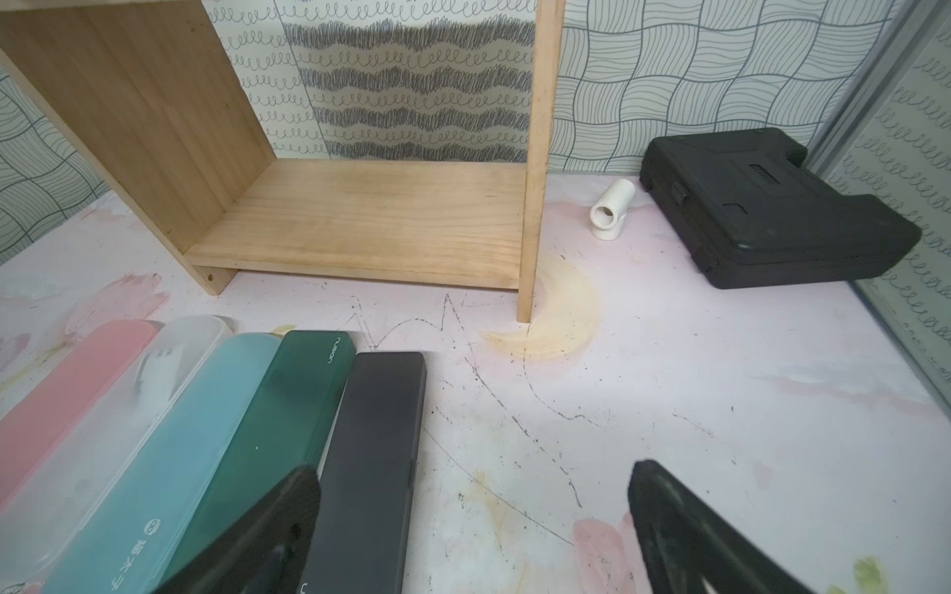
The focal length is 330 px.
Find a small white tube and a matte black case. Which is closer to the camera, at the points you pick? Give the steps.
Small white tube: at (609, 211), depth ≈ 41.8 cm
Matte black case: at (361, 528), depth ≈ 23.3 cm
Compare the depths: 23.3 < 41.8
Closer: matte black case
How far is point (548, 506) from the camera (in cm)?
25.4
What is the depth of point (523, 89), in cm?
51.2
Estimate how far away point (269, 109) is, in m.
0.603
